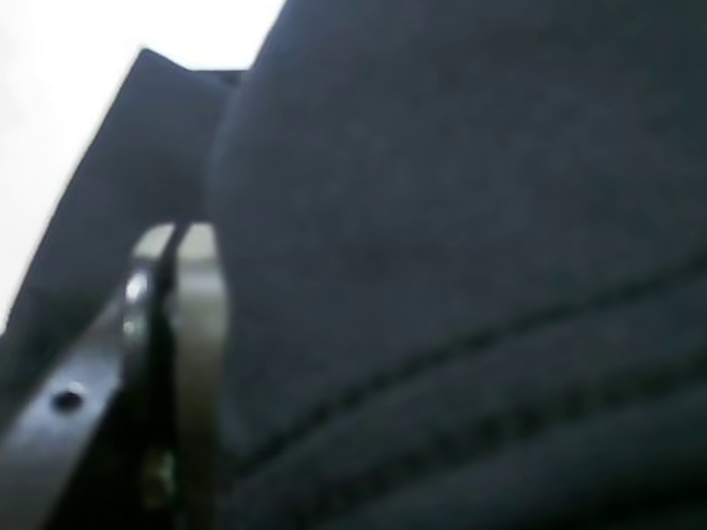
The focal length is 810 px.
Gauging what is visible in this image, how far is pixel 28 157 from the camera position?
0.316m

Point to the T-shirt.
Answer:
(623,306)

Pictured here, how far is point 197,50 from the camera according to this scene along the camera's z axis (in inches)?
12.65

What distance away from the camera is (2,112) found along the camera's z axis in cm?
32.7

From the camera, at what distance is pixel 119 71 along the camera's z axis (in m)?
0.324

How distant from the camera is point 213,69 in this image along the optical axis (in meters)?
0.315

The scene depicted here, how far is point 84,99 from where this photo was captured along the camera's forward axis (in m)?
0.322
